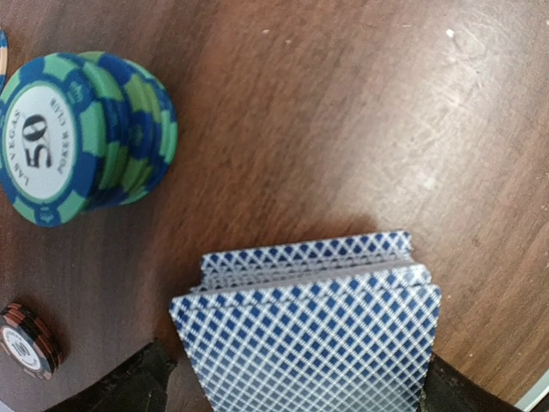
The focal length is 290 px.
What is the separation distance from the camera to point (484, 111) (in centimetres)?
6.7

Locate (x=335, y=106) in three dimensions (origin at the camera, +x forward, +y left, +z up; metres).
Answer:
(0.068, -0.013, 0.027)

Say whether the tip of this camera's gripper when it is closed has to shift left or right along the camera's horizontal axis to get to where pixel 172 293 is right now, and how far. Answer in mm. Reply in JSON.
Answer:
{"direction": "left", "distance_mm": 36}

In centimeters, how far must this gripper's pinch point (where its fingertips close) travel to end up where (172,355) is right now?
4.2

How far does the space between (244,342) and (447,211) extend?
6.8cm

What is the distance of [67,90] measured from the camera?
0.145 feet

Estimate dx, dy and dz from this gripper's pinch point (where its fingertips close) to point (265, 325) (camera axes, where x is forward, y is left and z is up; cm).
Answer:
(-2.7, 0.5, 2.6)

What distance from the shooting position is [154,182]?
7.1cm

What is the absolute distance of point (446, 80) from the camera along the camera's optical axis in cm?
6.5

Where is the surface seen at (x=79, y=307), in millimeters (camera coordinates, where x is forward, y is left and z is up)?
(90, 79, -36)

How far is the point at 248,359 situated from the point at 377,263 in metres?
0.04

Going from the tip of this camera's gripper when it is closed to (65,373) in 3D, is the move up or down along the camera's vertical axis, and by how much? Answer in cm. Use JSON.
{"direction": "down", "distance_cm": 2.9}

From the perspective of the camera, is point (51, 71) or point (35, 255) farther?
point (35, 255)

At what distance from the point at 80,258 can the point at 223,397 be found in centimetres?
6.6

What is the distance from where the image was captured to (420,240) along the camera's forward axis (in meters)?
0.08

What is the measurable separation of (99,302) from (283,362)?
71mm

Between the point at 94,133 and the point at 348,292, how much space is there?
0.210ft

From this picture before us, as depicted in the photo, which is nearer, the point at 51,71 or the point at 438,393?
the point at 51,71

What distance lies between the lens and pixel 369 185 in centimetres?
7.4

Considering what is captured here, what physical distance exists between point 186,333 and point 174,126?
0.174 feet

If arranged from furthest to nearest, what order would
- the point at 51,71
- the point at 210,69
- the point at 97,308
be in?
the point at 97,308 > the point at 210,69 > the point at 51,71

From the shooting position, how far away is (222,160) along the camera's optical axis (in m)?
0.07

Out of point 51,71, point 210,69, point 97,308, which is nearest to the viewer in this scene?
point 51,71

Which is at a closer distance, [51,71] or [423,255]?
[51,71]

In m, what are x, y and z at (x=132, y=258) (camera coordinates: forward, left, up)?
(0.082, 0.047, -0.014)

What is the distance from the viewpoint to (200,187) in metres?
0.07

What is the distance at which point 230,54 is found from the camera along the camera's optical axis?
0.07 m
